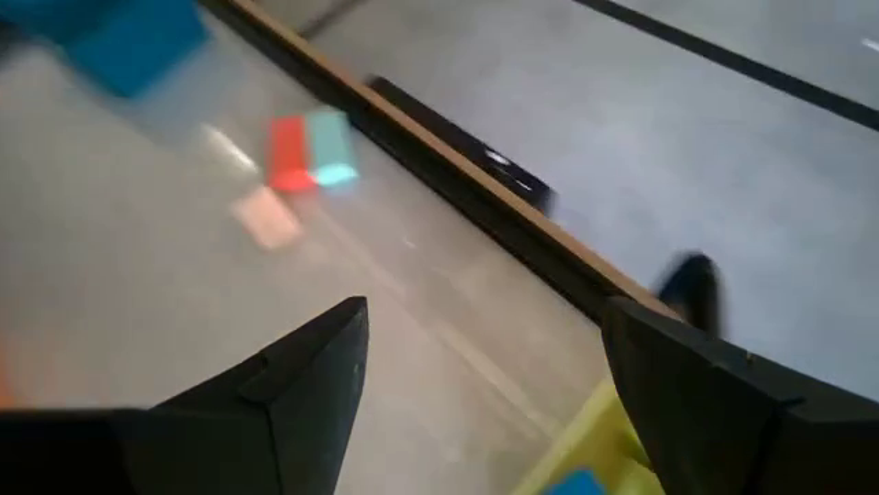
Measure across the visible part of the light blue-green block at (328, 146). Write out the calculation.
Physical size ≈ 3.3 cm
Opposite edges: (309, 149), (351, 143)
Apparent size = √((351 − 309)² + (149 − 143)²) = 42 px
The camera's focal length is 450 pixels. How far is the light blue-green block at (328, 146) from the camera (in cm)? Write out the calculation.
Depth = focal length × physical size ÷ apparent size = 450 × 3.3 ÷ 42 = 35.4 cm
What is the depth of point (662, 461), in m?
0.08
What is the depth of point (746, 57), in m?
1.38
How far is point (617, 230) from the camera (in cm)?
118.1
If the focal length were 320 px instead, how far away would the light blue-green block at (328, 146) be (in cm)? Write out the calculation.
Depth = focal length × physical size ÷ apparent size = 320 × 3.3 ÷ 42 = 25.1 cm
